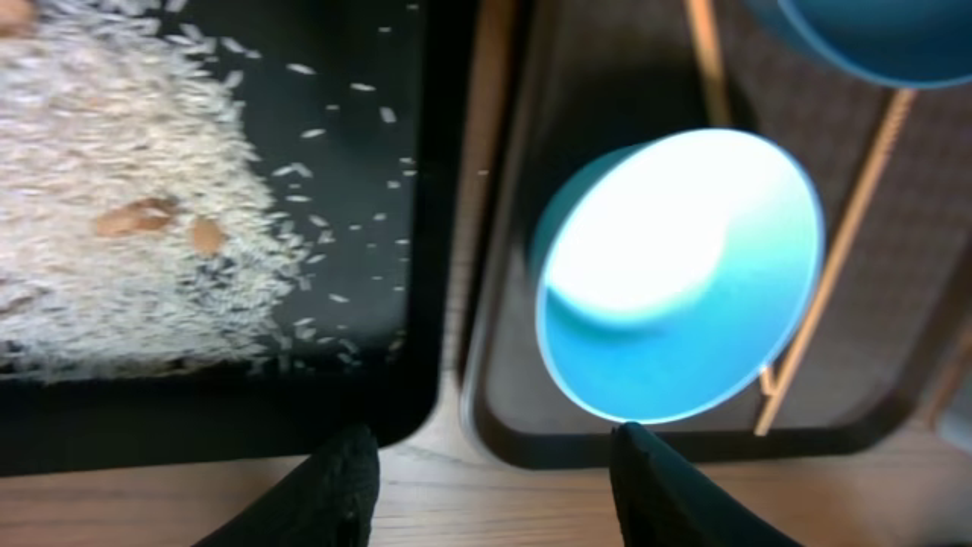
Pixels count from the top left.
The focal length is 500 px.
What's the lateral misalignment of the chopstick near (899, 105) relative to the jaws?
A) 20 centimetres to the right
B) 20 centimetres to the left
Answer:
A)
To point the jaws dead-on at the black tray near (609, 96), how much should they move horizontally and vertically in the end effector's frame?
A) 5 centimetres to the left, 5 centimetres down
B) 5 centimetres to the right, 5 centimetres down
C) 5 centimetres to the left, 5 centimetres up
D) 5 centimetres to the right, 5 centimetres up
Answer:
D)
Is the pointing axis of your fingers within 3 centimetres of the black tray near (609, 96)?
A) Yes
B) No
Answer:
B)
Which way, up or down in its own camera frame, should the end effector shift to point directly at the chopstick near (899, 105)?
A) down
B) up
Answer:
B)
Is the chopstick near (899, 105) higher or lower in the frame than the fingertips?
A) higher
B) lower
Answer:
A)
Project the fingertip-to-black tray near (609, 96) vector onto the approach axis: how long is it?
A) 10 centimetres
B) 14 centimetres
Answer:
B)
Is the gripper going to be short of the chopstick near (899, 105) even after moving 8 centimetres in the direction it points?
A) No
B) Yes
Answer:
B)
